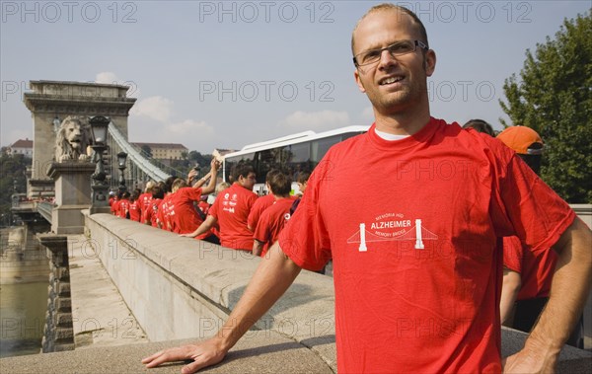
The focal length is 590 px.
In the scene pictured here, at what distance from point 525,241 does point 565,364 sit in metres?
0.52

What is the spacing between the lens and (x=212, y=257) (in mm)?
3893

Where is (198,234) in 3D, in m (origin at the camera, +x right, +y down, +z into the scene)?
(-1.04, 0.51, 6.29)

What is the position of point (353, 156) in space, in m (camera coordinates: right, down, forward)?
(0.17, -0.09, 1.69)

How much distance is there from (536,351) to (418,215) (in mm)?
419

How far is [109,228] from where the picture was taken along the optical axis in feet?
30.6

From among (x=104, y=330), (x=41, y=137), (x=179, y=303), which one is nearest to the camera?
(x=179, y=303)

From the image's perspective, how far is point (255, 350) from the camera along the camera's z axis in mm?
2105

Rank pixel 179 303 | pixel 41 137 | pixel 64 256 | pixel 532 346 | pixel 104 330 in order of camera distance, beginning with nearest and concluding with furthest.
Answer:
1. pixel 532 346
2. pixel 179 303
3. pixel 104 330
4. pixel 64 256
5. pixel 41 137

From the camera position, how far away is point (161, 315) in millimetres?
4719

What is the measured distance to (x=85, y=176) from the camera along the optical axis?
1591cm

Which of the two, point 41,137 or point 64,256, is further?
point 41,137

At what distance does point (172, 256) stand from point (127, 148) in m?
39.4

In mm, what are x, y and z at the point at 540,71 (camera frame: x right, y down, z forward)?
(8388, -3965, 20203)

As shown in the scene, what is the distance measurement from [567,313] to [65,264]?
14946 millimetres

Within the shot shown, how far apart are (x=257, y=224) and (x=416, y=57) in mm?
4340

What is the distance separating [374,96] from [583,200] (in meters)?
19.9

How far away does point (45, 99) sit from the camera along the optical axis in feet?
194

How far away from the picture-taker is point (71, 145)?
53.6 feet

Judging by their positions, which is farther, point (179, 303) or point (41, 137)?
point (41, 137)

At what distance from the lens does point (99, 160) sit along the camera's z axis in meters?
14.5

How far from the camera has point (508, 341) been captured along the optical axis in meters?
1.94

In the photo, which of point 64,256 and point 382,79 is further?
point 64,256
